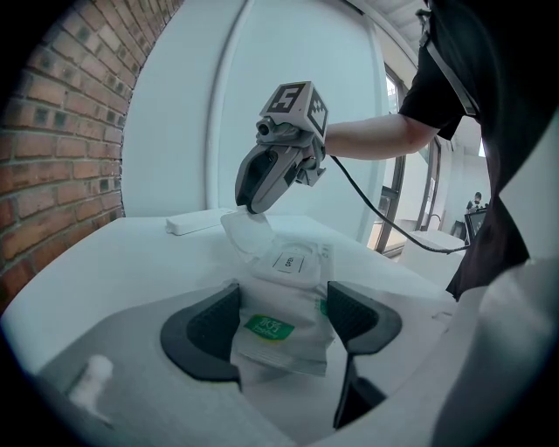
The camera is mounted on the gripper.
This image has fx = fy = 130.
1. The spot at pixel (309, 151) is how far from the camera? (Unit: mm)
167
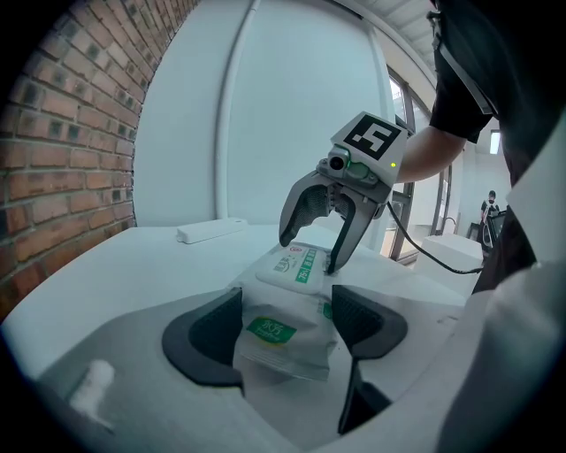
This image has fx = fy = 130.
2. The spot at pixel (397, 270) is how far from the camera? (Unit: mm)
233
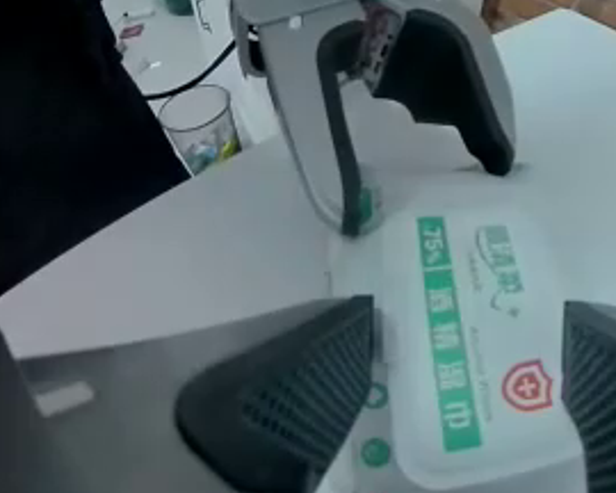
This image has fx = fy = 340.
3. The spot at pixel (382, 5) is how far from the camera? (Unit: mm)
144
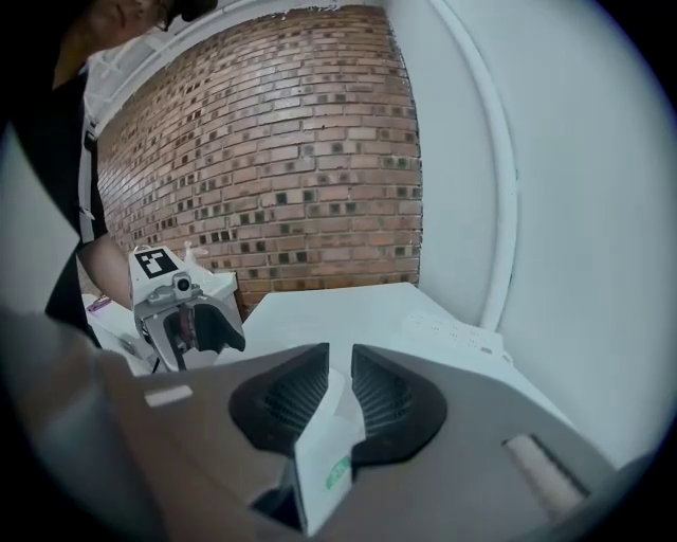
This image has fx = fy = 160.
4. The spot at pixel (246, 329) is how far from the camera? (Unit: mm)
393
